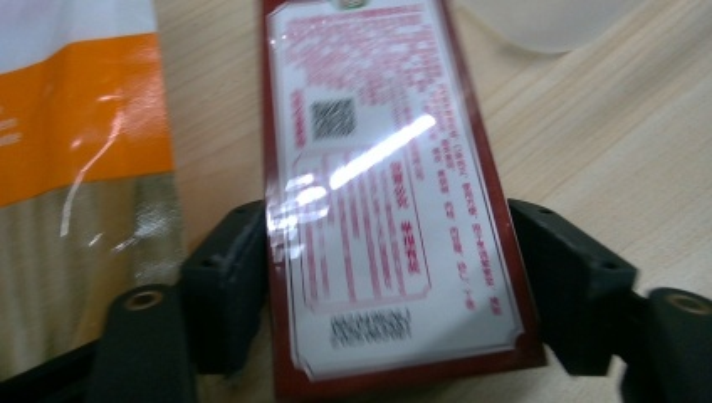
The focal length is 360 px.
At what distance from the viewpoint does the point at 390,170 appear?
8.6 cm

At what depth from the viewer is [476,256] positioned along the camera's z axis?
79mm

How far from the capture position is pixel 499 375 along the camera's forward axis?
97 mm

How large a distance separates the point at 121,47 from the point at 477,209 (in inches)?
3.82

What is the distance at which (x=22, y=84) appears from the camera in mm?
94

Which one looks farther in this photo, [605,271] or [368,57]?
[368,57]

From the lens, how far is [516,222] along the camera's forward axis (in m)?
0.085

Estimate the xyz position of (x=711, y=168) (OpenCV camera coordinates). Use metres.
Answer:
(0.113, -0.010, 0.115)

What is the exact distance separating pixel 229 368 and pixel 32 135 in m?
0.078

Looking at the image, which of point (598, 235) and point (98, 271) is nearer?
point (98, 271)

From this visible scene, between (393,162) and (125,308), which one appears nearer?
(125,308)

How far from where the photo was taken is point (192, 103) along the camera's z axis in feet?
0.423

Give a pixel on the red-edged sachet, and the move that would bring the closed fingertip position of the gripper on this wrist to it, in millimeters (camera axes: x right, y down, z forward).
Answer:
(382, 180), offset (-4, -11, -28)

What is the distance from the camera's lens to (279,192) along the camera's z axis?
85 millimetres

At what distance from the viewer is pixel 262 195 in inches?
4.59

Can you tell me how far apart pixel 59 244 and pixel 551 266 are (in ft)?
0.355

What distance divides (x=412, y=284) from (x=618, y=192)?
0.082m

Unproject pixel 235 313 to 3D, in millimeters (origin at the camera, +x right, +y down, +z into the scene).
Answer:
(-22, 21, 68)
